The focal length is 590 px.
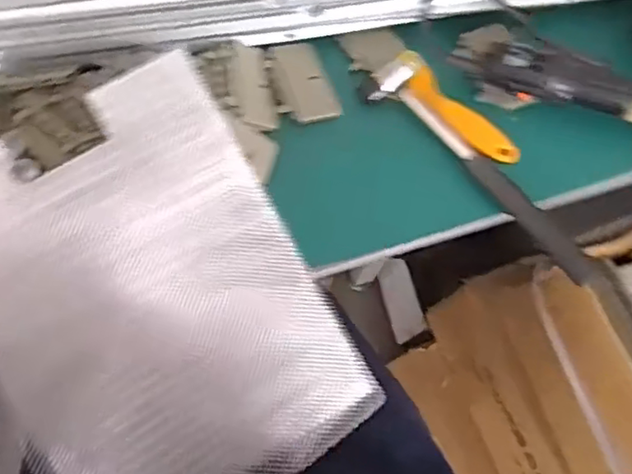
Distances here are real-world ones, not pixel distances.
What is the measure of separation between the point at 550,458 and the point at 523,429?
0.04 metres

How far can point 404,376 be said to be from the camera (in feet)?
3.24

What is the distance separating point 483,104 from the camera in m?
0.57

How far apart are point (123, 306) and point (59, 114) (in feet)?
0.57

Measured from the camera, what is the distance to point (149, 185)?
18.04 inches

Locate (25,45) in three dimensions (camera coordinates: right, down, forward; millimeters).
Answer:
(-267, -175, 486)

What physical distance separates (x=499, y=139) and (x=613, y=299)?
0.828 ft

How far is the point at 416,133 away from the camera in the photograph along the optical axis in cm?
53.5

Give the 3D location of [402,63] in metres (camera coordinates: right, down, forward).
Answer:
(0.077, -0.162, 0.549)

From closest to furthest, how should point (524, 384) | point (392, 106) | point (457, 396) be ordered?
point (392, 106) → point (524, 384) → point (457, 396)

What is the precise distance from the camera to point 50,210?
0.43 metres

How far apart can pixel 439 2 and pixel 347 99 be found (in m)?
0.12

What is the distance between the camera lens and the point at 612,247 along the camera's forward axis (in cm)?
73.1

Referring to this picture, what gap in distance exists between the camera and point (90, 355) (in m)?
0.45

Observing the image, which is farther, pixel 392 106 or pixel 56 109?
pixel 392 106

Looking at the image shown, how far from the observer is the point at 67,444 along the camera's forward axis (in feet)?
1.43

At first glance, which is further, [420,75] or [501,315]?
[501,315]

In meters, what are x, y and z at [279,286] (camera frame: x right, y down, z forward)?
(-0.034, 0.040, 0.497)

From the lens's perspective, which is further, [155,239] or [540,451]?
[540,451]

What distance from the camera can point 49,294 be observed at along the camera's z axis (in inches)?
17.20

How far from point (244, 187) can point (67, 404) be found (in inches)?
8.59

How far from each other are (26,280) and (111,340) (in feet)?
0.27

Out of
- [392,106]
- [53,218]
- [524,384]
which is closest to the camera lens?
[53,218]
